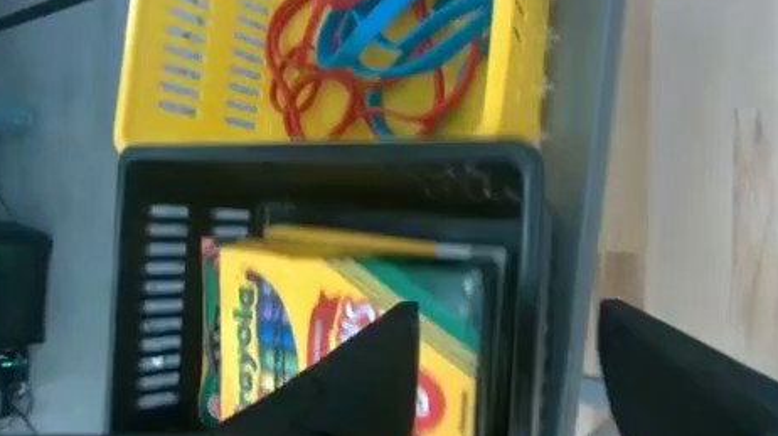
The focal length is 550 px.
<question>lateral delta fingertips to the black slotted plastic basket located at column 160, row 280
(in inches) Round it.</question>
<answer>left 5 inches</answer>
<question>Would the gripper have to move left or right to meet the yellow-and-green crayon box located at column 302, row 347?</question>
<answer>left</answer>
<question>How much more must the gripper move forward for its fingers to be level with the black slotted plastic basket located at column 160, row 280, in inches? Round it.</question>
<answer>approx. 3 inches</answer>
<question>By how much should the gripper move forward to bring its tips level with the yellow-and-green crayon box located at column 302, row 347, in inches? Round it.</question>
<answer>approx. 2 inches</answer>
